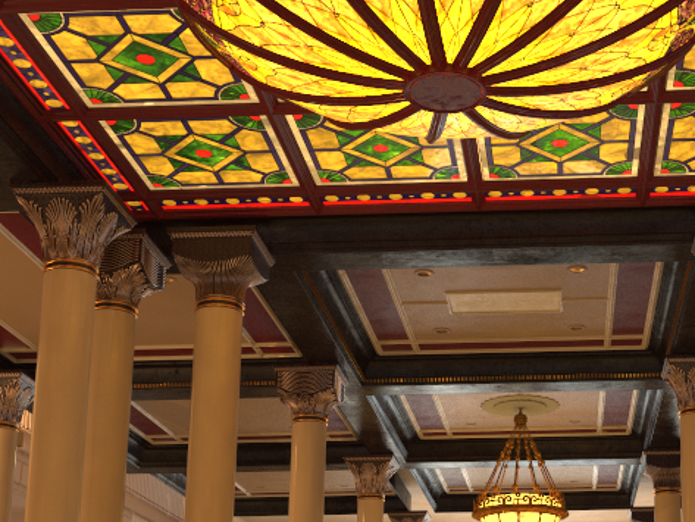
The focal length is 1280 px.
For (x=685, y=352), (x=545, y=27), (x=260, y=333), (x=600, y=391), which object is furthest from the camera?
(x=600, y=391)

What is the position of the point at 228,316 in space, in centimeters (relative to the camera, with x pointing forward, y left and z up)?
(989, 88, -43)

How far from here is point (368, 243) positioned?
10310 mm

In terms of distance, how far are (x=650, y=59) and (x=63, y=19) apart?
3.37m

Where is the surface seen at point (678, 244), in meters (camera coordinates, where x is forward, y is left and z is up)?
(9.91, -2.57, 0.14)

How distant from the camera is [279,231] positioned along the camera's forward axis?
411 inches

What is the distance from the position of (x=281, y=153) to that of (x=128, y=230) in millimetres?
1295

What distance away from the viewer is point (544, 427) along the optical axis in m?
16.5

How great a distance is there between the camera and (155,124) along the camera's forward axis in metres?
9.14

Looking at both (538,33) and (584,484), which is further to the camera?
(584,484)

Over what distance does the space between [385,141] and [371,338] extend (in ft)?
14.4

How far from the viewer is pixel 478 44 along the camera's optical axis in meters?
6.91

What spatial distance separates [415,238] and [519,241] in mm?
819

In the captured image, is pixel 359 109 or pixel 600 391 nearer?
pixel 359 109

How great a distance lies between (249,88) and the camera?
340 inches

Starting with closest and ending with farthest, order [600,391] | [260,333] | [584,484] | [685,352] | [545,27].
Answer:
[545,27] < [685,352] < [260,333] < [600,391] < [584,484]

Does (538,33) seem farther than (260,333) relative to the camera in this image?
No

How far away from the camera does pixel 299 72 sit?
24.6ft

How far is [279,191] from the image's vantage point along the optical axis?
998 centimetres

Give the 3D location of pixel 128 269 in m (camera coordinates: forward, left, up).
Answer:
(10.04, 1.62, -0.10)

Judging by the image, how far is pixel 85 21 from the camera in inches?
315

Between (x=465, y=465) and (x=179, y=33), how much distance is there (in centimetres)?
1046

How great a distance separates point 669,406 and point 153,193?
691 cm
